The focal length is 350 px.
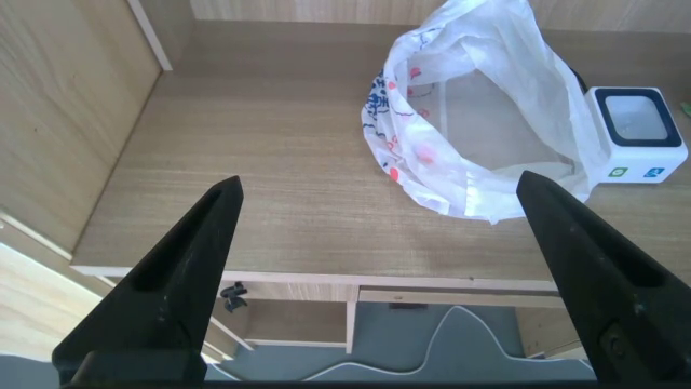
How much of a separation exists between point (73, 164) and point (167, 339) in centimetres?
40.6

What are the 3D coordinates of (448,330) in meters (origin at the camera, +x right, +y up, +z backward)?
(0.295, -0.359, -1.018)

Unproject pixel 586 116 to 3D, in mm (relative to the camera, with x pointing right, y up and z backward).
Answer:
(268, 99, -390)

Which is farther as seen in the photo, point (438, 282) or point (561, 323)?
point (561, 323)

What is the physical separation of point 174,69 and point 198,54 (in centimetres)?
4.7

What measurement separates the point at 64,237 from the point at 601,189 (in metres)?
0.632

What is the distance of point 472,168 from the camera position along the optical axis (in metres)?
0.356

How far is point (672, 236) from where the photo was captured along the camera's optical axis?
0.414 metres

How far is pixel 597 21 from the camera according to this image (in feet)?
2.007

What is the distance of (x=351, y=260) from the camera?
1.271 feet

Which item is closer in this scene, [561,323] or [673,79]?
[673,79]

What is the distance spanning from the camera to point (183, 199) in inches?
16.71

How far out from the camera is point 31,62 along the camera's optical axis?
33.1cm

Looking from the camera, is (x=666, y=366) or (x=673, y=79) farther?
(x=673, y=79)

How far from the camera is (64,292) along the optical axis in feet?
1.409

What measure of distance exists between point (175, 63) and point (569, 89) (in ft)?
1.790

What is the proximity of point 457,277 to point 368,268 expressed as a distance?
0.095 m

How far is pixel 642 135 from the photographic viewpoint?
0.420 meters

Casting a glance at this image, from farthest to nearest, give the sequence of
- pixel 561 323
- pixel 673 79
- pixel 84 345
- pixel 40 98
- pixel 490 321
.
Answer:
pixel 490 321, pixel 561 323, pixel 673 79, pixel 40 98, pixel 84 345

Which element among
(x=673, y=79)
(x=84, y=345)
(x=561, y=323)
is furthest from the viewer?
(x=561, y=323)

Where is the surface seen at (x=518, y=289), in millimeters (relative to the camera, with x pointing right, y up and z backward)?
(194, -95, -398)

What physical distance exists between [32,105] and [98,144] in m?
0.088

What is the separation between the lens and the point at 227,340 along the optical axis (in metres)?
0.884
